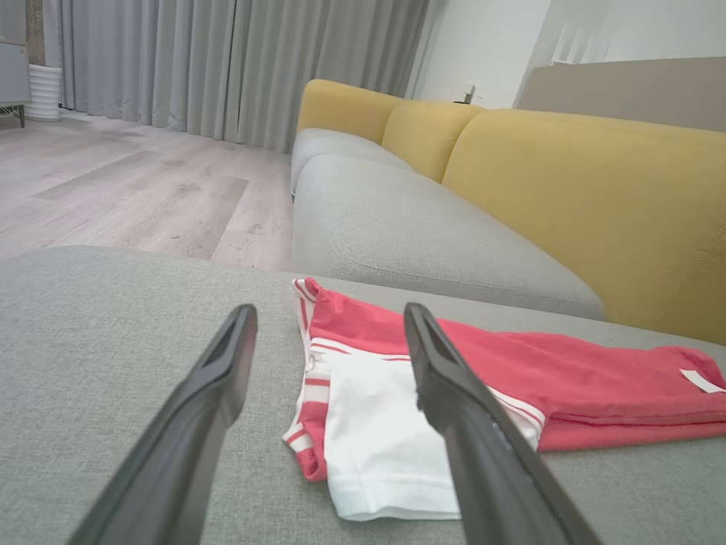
Q: distance between pixel (435, 40) and pixel (163, 187)? I need it in cm. Digits only.
237

Q: distance between pixel (445, 500) and pixel (269, 158)? I need it in cm. Digits only.
311

Q: distance between pixel (673, 210) and pixel (85, 103)? I need it in cm. Digits only.
390

Estimate the distance between the camera and pixel (445, 500). I need it in cm. Digits only.
19

From the camera's point of view, is pixel (673, 210) or pixel (269, 158) farther away?
pixel (269, 158)

Which has more distance from the camera: pixel (85, 103) or pixel (163, 187)?
pixel (85, 103)

